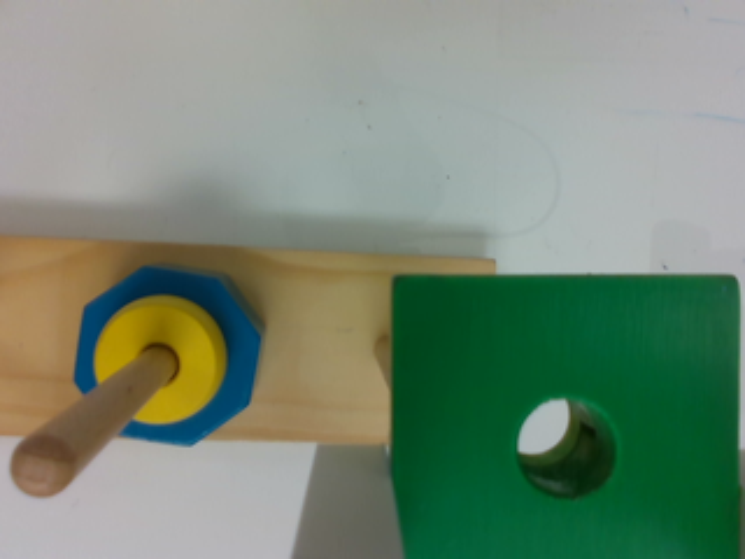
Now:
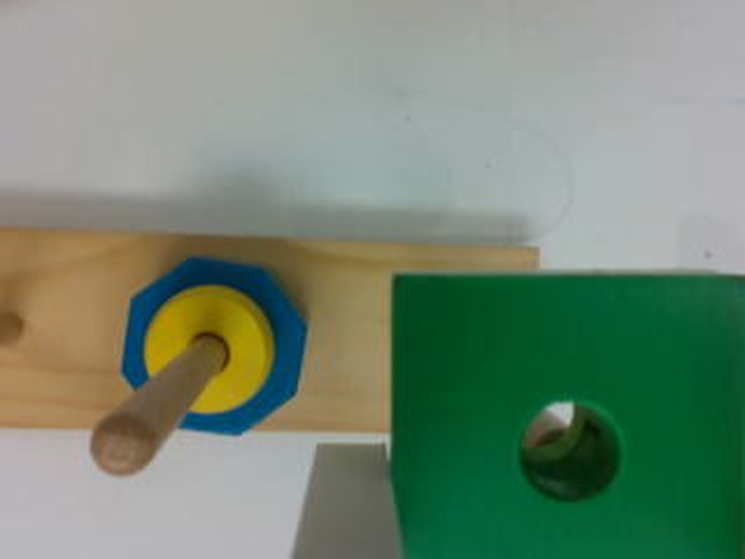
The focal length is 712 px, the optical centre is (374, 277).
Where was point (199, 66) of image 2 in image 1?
[159, 73]
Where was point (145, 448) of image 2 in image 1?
[64, 470]
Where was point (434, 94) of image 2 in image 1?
[395, 105]
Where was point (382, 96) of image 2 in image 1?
[344, 106]
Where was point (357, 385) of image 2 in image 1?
[314, 395]
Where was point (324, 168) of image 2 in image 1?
[285, 178]
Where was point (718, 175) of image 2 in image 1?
[676, 190]
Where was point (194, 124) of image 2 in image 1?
[154, 131]
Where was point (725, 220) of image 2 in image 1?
[682, 234]
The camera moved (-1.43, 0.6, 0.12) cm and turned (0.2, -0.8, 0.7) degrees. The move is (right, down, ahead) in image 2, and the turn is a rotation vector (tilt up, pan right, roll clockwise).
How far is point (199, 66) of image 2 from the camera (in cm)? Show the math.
Same point in image 1: (159, 73)
Lens distortion: small
Corrected for the turn = (159, 73) rotated by (-0.2, 0.8, -0.7) degrees = (168, 79)
Shift in x = 168 - 199 = -31 px
Pixels from centre = 168 - 374 = -206 px
Depth = (focal length · move right - pixels from centre · move ahead) / shift = (712 · (-1.43) - (-206) · 0.12) / (-31) = (-1018.16 - (-24.72)) / (-31) = -993.44 / (-31) = 32.0 cm
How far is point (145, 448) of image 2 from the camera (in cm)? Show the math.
Same point in image 1: (64, 470)
Lens distortion: small
Corrected for the turn = (64, 470) rotated by (-0.2, 0.8, -0.7) degrees = (78, 475)
Shift in x = 78 - 145 = -67 px
Pixels from centre = 78 - 374 = -296 px
Depth = (focal length · move right - pixels from centre · move ahead) / shift = (712 · (-1.43) - (-296) · 0.12) / (-67) = (-1018.16 - (-35.52)) / (-67) = -982.64 / (-67) = 14.7 cm
